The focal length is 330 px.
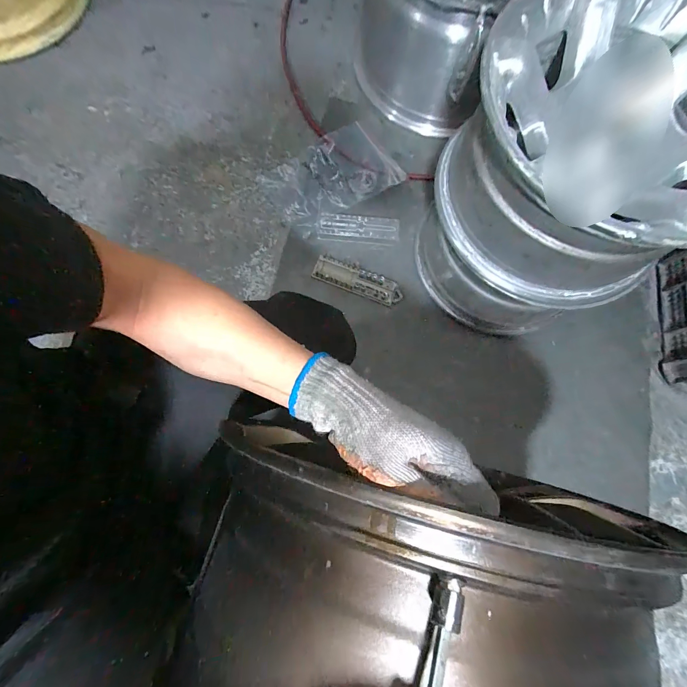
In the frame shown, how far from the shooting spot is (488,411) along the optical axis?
0.716m

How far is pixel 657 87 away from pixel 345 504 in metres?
0.676

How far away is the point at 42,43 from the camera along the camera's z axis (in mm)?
821

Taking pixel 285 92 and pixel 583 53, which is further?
pixel 285 92

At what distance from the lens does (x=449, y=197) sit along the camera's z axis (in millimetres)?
559

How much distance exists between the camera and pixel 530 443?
68.8 centimetres

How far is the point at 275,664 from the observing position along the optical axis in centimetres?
22.6

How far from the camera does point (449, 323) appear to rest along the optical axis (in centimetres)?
72.4

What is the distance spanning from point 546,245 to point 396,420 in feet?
1.252

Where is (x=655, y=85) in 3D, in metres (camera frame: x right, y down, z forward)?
(0.432, -0.358, 0.451)

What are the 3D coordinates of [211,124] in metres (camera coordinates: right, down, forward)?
(-0.337, -0.560, 0.833)

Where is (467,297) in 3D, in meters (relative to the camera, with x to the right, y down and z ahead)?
(0.253, -0.094, 0.666)

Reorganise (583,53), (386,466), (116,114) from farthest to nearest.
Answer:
(116,114) > (583,53) > (386,466)

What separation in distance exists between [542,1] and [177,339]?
24.28 inches

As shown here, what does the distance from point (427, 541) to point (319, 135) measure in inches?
36.33

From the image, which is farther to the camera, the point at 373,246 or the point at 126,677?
the point at 373,246

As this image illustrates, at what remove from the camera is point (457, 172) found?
0.546 meters

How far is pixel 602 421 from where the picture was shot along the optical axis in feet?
2.266

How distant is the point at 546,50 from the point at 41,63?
115.7 cm

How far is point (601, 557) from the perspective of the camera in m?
0.184

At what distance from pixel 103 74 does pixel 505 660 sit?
132.2 centimetres

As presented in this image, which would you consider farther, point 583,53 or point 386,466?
point 583,53

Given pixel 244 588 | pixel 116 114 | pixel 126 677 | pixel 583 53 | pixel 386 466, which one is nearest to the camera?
pixel 386 466
